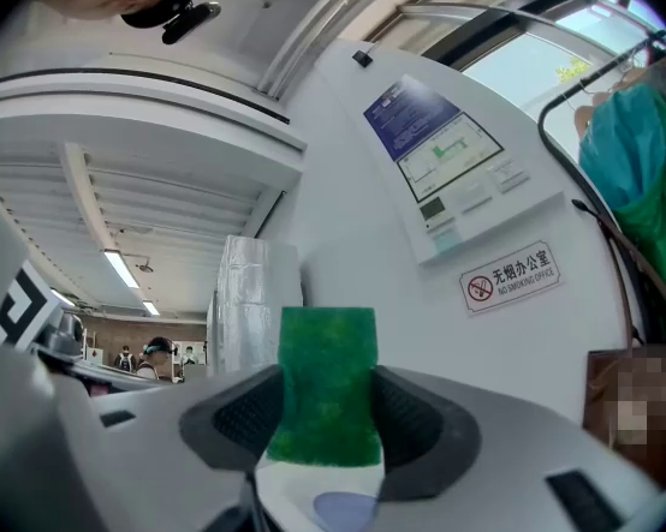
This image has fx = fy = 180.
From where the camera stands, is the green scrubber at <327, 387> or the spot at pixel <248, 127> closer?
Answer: The green scrubber at <327, 387>
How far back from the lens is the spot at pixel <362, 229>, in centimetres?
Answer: 76.3 cm
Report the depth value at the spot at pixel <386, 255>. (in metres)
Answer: 0.653 m
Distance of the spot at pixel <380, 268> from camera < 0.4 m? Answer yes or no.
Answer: No
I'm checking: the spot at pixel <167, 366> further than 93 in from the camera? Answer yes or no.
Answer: Yes
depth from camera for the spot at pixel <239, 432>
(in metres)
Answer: 0.055 m
